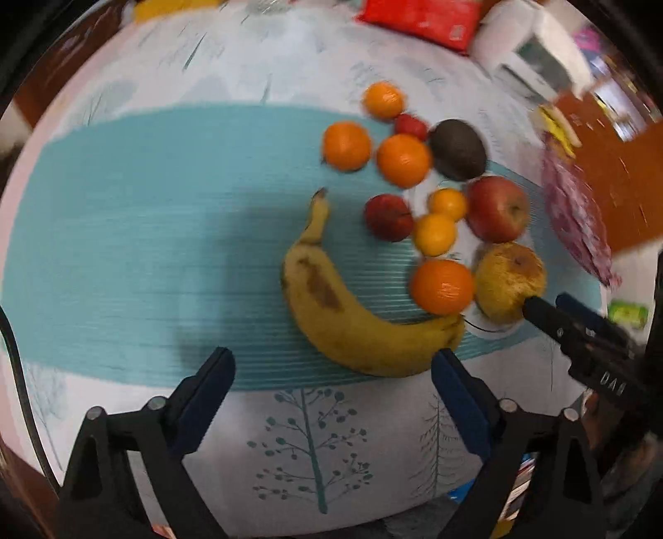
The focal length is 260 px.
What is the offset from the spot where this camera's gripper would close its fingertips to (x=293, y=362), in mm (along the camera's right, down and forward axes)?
(-22, 15, 20)

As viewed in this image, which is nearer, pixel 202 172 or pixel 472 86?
pixel 202 172

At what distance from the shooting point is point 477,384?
76mm

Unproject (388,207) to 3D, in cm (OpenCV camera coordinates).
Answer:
(3.9, -4.9, 16.3)

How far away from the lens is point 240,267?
15.3 centimetres

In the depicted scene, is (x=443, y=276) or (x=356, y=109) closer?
(x=443, y=276)

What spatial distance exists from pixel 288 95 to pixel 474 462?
395mm

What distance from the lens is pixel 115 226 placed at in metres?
0.13

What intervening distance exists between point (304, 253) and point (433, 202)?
118mm

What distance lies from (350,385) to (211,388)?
0.10 m

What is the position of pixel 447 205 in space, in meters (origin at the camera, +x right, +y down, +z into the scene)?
(0.094, -0.060, 0.183)

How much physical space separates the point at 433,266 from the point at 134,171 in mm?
239

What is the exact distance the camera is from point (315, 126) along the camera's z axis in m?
0.19

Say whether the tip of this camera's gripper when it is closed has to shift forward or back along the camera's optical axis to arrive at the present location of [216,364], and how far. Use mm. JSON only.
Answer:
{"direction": "back", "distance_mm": 37}

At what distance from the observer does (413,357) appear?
0.15 metres

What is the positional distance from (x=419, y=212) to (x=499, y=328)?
137 millimetres

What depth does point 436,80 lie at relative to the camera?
10.98 inches

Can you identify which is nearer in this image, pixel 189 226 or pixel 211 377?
pixel 211 377

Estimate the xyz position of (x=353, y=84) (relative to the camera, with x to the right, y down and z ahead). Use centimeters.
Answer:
(2.6, -21.7, 22.0)

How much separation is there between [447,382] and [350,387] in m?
0.08

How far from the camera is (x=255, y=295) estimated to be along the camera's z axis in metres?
0.15

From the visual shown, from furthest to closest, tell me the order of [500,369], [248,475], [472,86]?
[472,86] > [500,369] > [248,475]

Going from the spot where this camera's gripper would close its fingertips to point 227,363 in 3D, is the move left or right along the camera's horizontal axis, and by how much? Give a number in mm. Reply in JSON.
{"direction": "left", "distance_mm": 45}

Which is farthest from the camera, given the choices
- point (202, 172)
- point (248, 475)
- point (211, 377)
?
point (202, 172)

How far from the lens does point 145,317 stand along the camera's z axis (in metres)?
0.13

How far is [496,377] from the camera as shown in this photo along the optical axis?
0.631 ft

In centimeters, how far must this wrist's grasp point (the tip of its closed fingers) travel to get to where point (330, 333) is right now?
0.9
